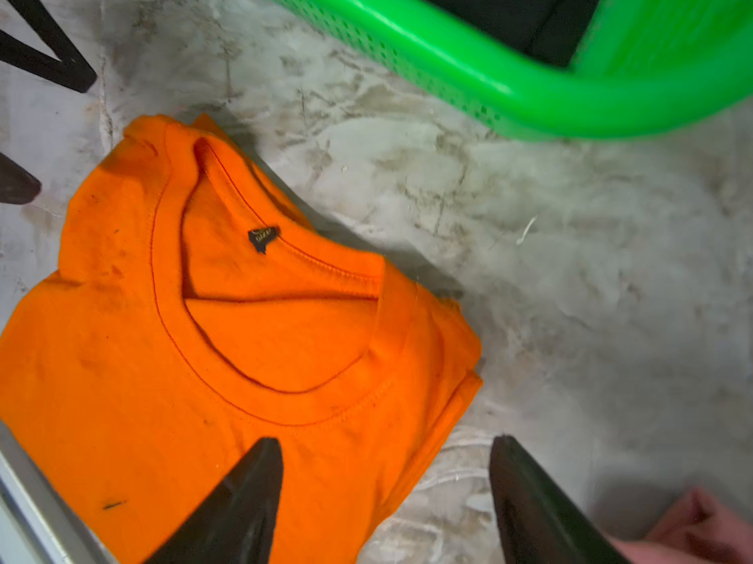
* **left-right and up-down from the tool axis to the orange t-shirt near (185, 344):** 11.6 centimeters to the left and 3.7 centimeters down
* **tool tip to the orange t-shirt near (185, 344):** 15.0 centimeters
